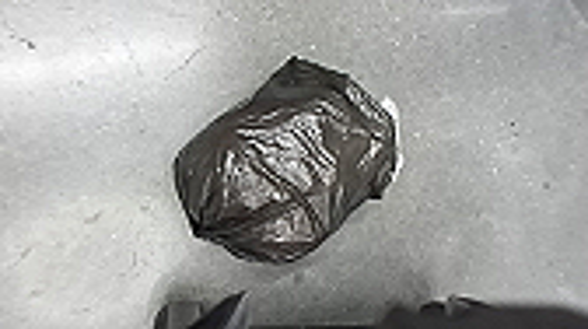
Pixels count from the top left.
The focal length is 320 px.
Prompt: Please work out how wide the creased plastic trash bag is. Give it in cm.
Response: 23.2 centimeters, roughly.

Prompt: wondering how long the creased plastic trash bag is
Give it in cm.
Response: I'd put the creased plastic trash bag at 32.8 centimeters.

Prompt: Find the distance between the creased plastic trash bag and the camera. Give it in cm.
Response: The depth is 42.4 centimeters.

